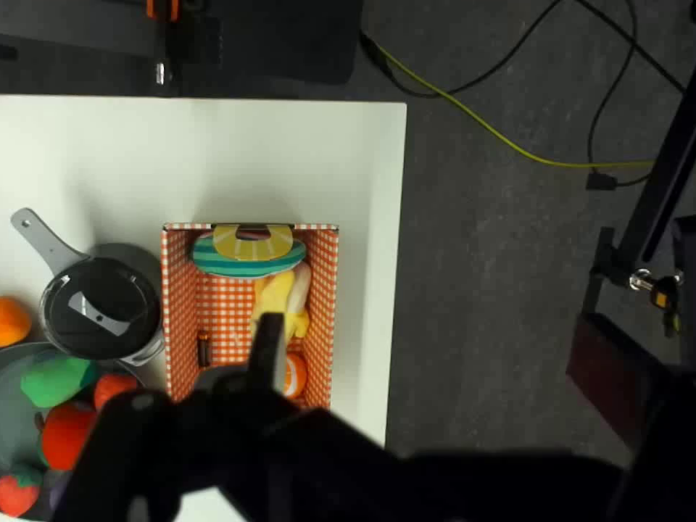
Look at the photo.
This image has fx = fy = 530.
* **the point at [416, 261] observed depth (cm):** 159.0
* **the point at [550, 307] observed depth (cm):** 174.0
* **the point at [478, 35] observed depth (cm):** 143.6
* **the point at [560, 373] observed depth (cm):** 183.0
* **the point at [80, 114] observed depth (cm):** 56.0
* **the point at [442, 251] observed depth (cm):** 159.9
